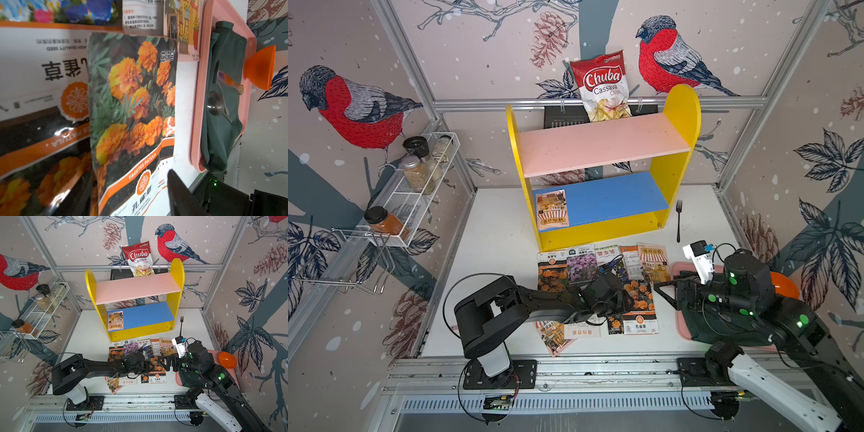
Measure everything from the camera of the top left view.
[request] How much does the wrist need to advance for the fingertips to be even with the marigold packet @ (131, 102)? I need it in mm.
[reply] 34 millimeters
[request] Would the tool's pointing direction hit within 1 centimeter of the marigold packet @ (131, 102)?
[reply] no
